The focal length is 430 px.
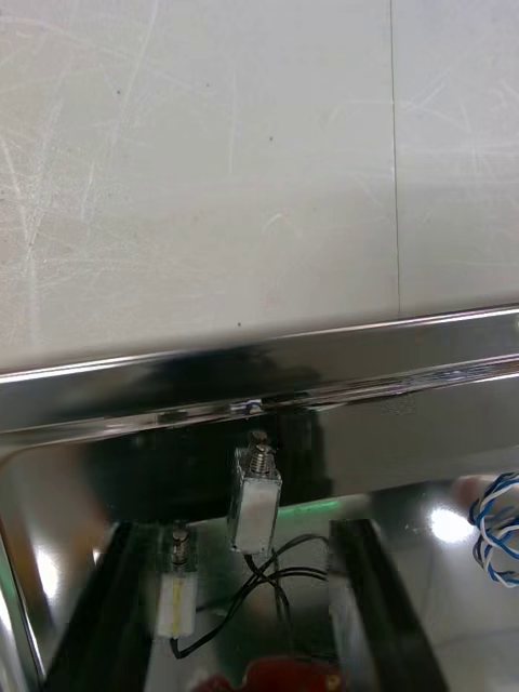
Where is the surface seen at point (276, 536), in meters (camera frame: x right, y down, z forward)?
(0.008, 0.060, 0.126)

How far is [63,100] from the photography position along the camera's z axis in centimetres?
9.6

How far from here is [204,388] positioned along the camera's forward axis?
0.107 metres

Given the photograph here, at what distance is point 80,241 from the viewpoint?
0.338 ft

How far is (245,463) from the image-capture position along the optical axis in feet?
0.356

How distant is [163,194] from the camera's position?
0.103m

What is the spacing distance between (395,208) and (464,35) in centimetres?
4.4

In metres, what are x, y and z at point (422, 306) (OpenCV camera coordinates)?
(0.048, -0.008, 0.117)

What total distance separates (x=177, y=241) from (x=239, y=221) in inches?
0.64

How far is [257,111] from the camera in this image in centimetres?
10.1

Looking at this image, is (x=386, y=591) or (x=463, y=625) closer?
(x=386, y=591)

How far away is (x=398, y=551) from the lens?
132 mm

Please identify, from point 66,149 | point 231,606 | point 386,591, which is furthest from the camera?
point 231,606

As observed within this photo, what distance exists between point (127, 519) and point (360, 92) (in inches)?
5.06

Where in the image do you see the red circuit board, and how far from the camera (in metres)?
(269, 681), 0.138 metres

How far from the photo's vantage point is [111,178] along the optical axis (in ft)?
0.330

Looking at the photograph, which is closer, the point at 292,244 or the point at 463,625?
the point at 292,244

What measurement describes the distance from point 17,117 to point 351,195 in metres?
0.081
